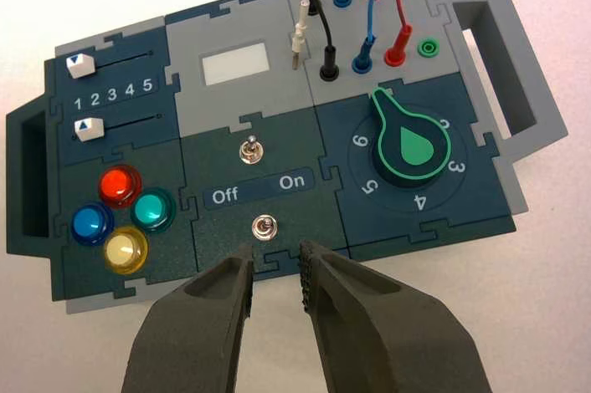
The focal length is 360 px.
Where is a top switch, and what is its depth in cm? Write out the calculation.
Position in the image: (79, 62)
Opposite edges: (67, 69), (94, 60)
Size in the image = sqrt((94 - 67)^2 + (69 - 60)^2) = 28 px
True size: about 2.2 cm
Distance = focal length * true size / size in the image = 360 * 2.2 / 28 = 28.3 cm
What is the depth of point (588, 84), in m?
0.313
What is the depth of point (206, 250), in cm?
25.1
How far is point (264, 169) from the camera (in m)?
0.256
